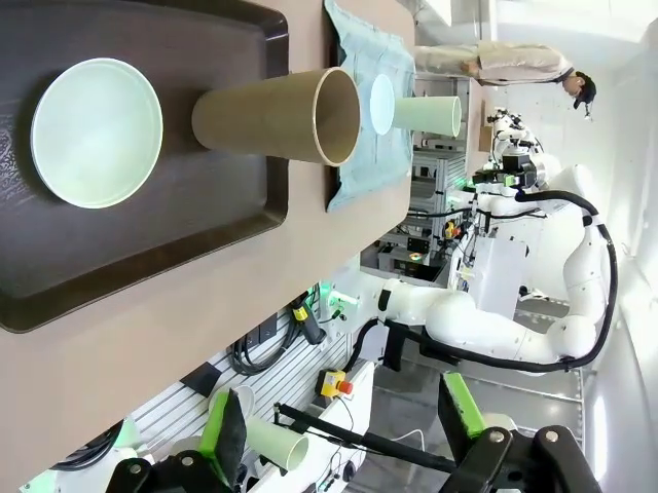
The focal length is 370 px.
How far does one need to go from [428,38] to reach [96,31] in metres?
4.028

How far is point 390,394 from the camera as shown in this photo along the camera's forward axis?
3.500 m

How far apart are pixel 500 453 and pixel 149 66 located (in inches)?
15.31

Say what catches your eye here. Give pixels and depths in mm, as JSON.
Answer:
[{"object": "brown tumbler", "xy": [272, 113], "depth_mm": 297}]

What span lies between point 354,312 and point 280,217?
0.586 metres

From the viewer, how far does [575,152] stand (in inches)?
144.98

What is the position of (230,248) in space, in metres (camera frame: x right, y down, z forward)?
(-0.120, -0.008, 0.477)

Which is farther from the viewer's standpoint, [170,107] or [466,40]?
[466,40]

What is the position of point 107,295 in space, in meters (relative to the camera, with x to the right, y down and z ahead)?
(-0.194, 0.037, 0.297)

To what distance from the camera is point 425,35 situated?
3.410 metres

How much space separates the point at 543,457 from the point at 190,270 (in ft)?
1.343

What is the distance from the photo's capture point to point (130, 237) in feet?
1.099

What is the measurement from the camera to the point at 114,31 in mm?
255

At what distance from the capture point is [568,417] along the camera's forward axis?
301.7 cm

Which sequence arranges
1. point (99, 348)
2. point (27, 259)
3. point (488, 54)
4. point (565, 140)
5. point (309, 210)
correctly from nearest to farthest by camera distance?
point (27, 259), point (99, 348), point (309, 210), point (488, 54), point (565, 140)

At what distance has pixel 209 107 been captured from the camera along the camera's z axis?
1.138 ft

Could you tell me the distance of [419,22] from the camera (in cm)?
335.3

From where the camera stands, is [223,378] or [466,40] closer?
[223,378]
